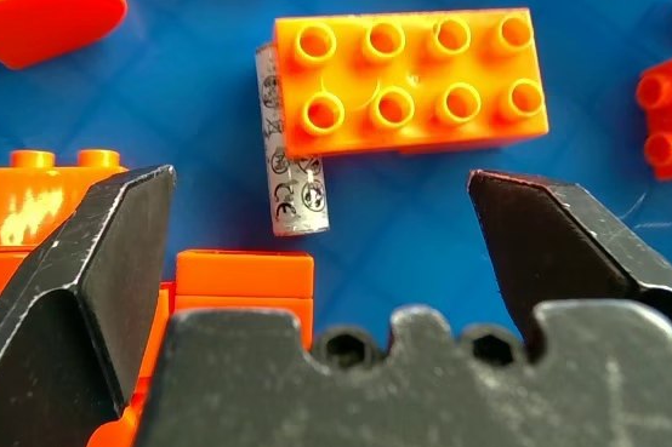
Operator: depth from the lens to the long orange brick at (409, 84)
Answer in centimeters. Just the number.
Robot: 10.0
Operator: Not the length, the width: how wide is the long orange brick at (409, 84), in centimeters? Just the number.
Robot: 2.9
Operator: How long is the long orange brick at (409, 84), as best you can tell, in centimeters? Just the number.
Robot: 5.6
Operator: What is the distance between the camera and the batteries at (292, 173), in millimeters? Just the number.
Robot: 104
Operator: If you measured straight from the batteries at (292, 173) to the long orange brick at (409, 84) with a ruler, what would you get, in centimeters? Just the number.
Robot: 3.1
